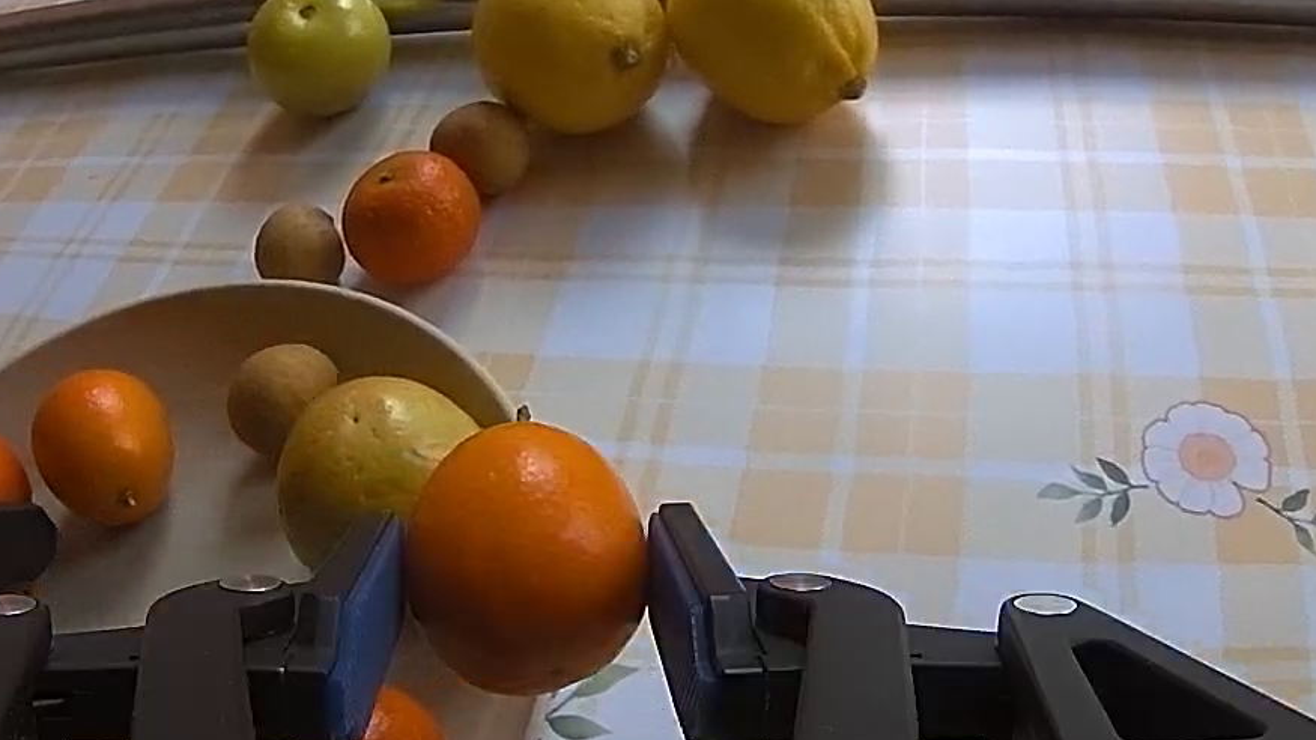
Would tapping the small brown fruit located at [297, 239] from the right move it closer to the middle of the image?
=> no
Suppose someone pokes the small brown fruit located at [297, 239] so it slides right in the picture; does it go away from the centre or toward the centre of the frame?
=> toward the centre
